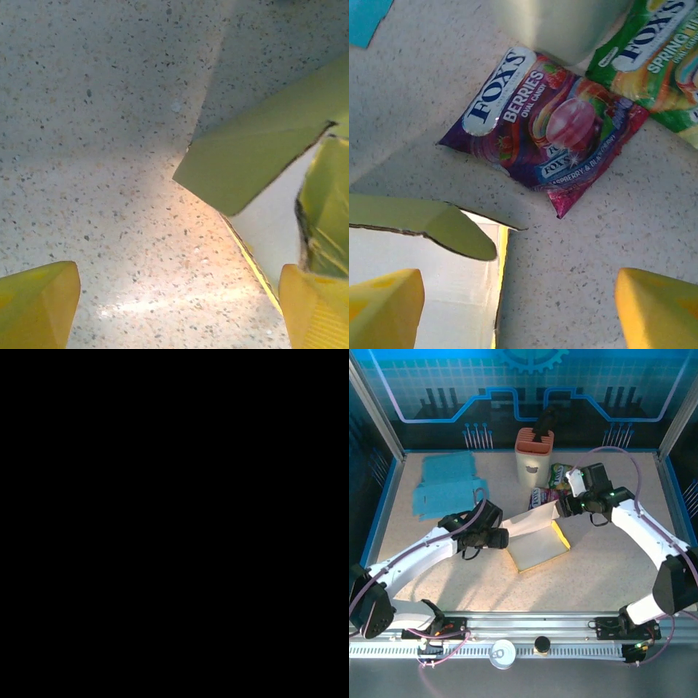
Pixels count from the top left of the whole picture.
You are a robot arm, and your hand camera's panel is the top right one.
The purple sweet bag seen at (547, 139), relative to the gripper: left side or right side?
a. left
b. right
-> b.
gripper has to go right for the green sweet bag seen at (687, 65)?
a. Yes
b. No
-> a.
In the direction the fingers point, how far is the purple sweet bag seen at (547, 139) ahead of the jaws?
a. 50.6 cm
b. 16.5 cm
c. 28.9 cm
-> b.
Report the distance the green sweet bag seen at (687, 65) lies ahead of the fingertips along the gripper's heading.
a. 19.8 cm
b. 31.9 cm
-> a.
